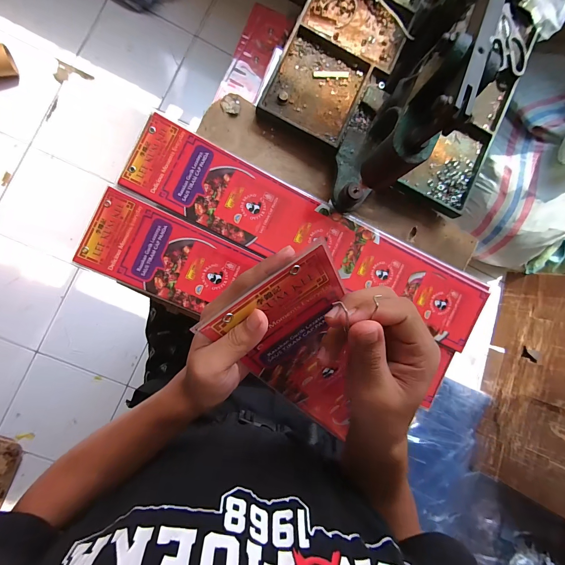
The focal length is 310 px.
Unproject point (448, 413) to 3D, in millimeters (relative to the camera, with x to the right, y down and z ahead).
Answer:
(684, 539, 1259)

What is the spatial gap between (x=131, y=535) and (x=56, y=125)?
1404 millimetres

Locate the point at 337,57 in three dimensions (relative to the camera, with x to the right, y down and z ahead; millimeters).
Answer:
(85, -348, 467)

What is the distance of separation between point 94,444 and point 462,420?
141.5 cm

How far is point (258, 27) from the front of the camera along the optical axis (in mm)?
1062

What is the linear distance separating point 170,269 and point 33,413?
43.75 inches

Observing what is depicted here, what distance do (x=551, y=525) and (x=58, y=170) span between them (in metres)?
2.393

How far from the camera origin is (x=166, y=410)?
25.6 centimetres

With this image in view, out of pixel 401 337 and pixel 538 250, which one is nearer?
pixel 401 337

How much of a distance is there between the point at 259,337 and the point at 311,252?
0.072 meters

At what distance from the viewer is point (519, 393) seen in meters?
1.224

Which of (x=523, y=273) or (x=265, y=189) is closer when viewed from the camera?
(x=265, y=189)

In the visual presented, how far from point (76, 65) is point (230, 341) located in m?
1.451

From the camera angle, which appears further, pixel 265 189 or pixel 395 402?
pixel 265 189

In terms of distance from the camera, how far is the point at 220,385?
0.738ft

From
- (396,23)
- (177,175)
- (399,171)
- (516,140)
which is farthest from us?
(516,140)

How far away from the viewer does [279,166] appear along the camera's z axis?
1.547 feet

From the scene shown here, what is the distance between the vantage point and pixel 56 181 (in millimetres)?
1106

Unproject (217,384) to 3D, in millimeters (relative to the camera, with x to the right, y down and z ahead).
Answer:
(-47, 74, 223)

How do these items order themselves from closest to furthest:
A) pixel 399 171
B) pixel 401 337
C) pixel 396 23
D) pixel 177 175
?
pixel 401 337
pixel 399 171
pixel 177 175
pixel 396 23

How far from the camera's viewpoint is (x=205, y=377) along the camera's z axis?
0.218 metres

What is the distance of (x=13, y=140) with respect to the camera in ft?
3.581

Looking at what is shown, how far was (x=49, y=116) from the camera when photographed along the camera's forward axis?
1125 mm
